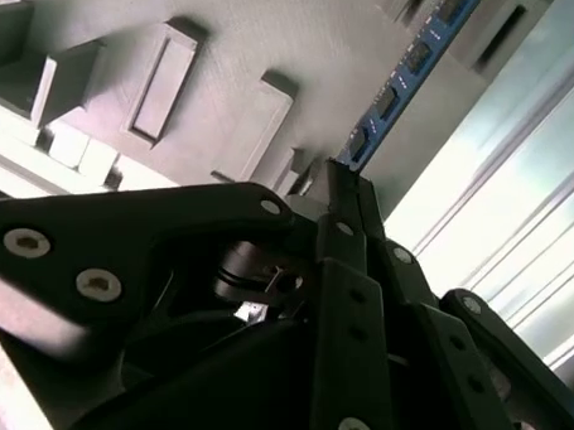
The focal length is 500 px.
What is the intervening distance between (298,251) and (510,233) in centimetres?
18.6

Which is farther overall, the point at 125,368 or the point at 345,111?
the point at 345,111

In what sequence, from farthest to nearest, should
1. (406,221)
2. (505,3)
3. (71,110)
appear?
1. (406,221)
2. (71,110)
3. (505,3)

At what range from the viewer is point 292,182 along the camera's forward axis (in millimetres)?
233

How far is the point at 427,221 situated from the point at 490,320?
14.7cm

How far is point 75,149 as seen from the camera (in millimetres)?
269

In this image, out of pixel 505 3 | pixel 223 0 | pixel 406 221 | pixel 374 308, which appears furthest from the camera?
pixel 406 221

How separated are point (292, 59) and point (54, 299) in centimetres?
18.0

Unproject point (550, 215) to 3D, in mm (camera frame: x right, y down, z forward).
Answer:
(137, 0, 253)

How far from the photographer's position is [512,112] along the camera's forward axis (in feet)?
0.76

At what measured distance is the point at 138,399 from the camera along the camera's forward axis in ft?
0.21

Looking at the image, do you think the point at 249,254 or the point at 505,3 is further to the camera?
the point at 505,3

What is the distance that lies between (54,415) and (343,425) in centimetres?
3.8

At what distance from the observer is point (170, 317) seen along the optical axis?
4.05 inches

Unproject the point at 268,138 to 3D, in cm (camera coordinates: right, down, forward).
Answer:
(-0.9, -3.6, 23.5)

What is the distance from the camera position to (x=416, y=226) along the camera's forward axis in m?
0.27

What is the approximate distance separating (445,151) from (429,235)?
48 millimetres

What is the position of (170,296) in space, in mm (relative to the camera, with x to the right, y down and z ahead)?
(-24, 17, 106)

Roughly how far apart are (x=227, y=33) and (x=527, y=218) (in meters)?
0.18

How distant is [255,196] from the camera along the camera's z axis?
0.12 meters

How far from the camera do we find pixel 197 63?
9.15 inches

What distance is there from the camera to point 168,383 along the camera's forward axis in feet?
0.23
